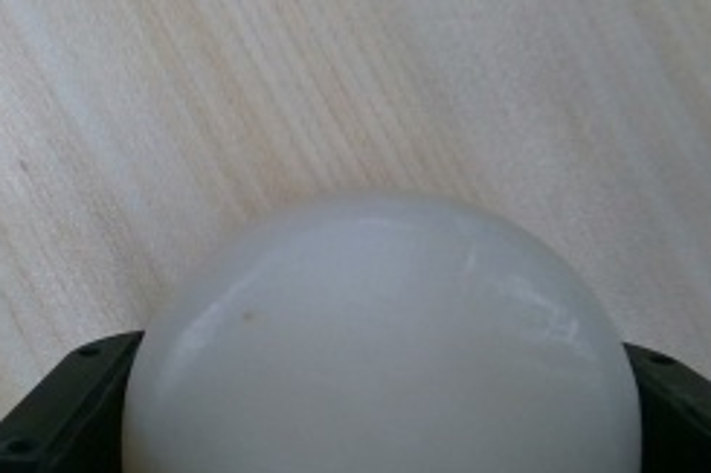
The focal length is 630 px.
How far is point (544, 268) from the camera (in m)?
0.07
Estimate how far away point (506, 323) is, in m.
0.07
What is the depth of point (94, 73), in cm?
10.8
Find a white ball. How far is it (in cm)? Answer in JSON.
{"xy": [381, 439], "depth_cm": 7.1}
